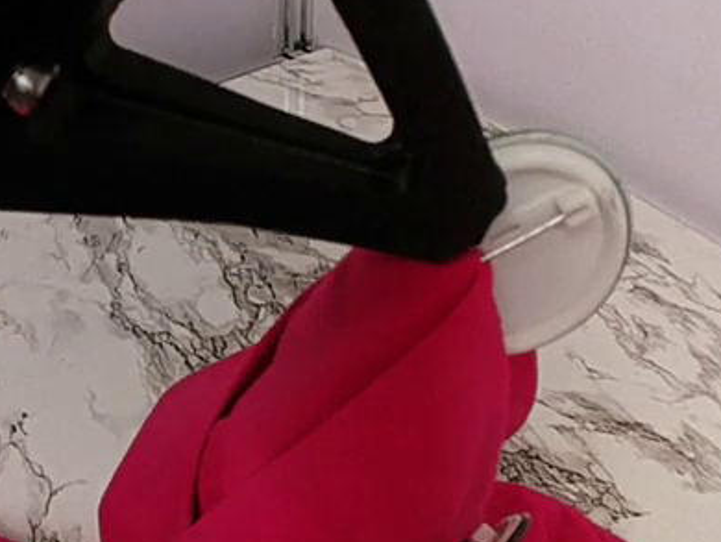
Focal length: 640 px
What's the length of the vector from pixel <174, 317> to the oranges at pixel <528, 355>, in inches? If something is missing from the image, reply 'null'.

null

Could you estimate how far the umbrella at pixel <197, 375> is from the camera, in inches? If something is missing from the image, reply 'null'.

null

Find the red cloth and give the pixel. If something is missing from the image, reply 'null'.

<313, 494>

